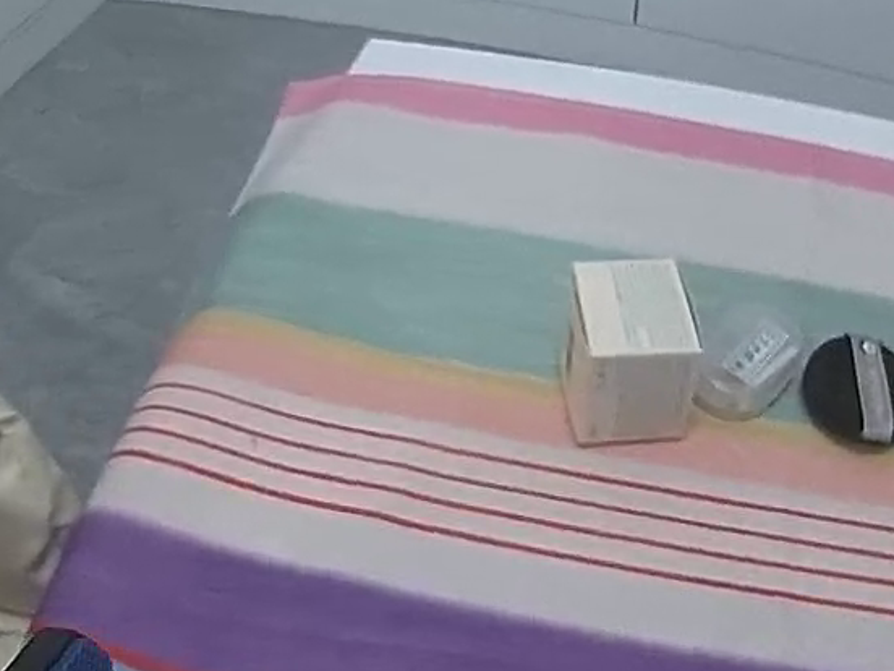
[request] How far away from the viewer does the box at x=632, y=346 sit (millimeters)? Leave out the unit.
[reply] 357
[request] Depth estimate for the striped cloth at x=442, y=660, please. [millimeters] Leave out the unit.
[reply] 330
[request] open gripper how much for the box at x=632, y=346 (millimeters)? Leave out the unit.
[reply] 48
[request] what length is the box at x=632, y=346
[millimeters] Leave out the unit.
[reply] 69
